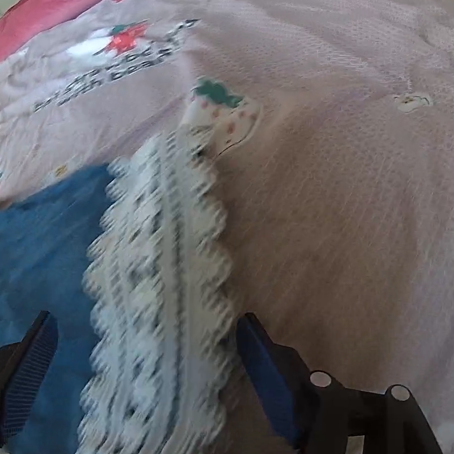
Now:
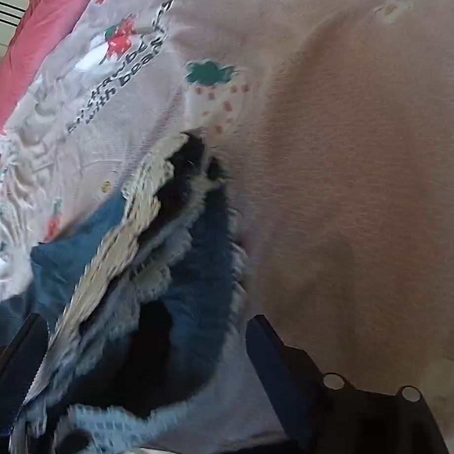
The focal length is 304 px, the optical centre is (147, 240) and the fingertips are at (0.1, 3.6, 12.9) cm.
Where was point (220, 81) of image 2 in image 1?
[227, 104]
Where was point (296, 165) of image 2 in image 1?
[293, 202]
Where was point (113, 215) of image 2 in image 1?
[66, 200]
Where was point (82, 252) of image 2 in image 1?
[15, 229]
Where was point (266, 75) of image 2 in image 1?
[276, 113]
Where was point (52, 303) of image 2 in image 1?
out of view
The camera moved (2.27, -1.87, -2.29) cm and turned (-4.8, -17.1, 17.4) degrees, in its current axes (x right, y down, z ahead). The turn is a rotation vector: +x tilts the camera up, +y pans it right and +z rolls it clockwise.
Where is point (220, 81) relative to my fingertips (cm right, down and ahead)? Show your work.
Same point in image 1: (227, 104)
Lens distortion: large, but it has little effect on this depth
With the camera's turn undone = (227, 104) rotated by (4.8, 17.1, -17.4) degrees = (282, 18)
Disparity in y = 18 - 81 = -63 px
Pixels from centre = 18 - 240 = -222 px
Depth = (focal length × move down - pixels from centre × move ahead) / disparity = (304 × (-1.87) - (-222) × (-2.29)) / (-63) = (-568.48 - 508.38) / (-63) = -1076.86 / (-63) = 17.1 cm
Right of the camera ≈ 4.7 cm
Down from the camera ≈ -10.1 cm
From the fingertips = (right, down, depth) - fingertips = (4.7, -10.1, 17.1) - (0.1, 3.6, 12.9) = (4.6, -13.7, 4.2) cm
Would the fingertips close on that exact spot? no
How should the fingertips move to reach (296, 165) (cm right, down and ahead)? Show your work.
Same point in image 1: (293, 202)
Lens distortion: large, but it has little effect on this depth
With the camera's turn undone = (293, 202) rotated by (4.8, 17.1, -17.4) degrees = (403, 96)
Disparity in x = 403 - 296 = 107 px
Pixels from centre = 403 - 147 = 256 px
Depth = (focal length × move right - pixels from centre × move ahead) / disparity = (304 × 2.27 - 256 × (-2.29)) / 107 = (690.08 - (-586.24)) / 107 = 1276.32 / 107 = 11.9 cm
Right of the camera ≈ 6.5 cm
Down from the camera ≈ -3.3 cm
From the fingertips = (right, down, depth) - fingertips = (6.5, -3.3, 11.9) - (0.1, 3.6, 12.9) = (6.4, -6.9, -1.0) cm
Would the fingertips close on that exact spot? no
